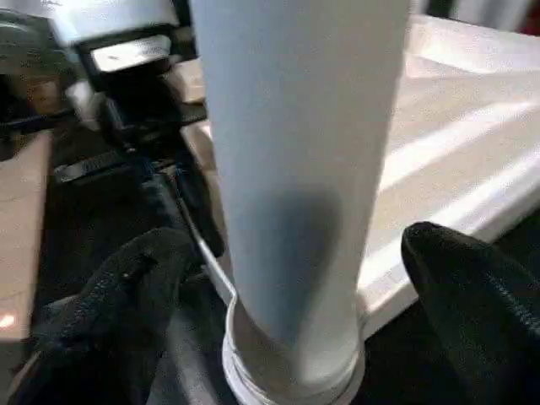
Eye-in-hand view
what's the real distance pixel (148, 126) to pixel (210, 288)
Report lengths in m. -> 0.103
Measure the straight-line distance from pixel (383, 330) to pixel (137, 123). Report lengths in m. -> 0.180
Give me the range from the camera to pixel (383, 330). Report lengths in m. -> 0.186
What's the distance to pixel (161, 120) from the camera position in m? -> 0.190
Give the depth of pixel (137, 123) relative to the camera. Report lengths in m. -> 0.186
What is the distance between pixel (161, 120) and pixel (218, 305), measured point to point in m? -> 0.113
Estimate depth: pixel (218, 305). Report lengths in m. -> 0.198
